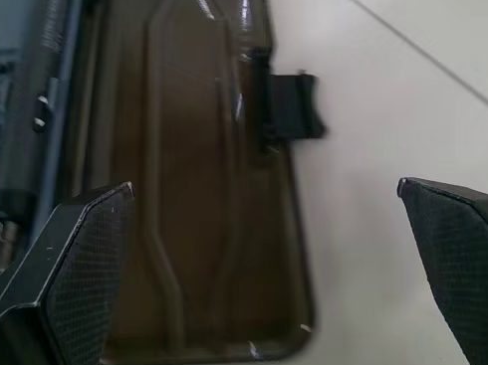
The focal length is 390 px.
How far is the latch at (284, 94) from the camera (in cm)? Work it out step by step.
Physical span ≈ 2.6 cm
Edges: (256, 98), (312, 91)
Span in the image = √((312 − 256)² + (98 − 91)²) = 56 px
Distance from the camera = focal length × physical span / span in the image = 390 × 2.6 / 56 = 18.1 cm
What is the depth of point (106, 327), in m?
0.078
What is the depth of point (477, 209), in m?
0.071
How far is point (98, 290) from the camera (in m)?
0.075
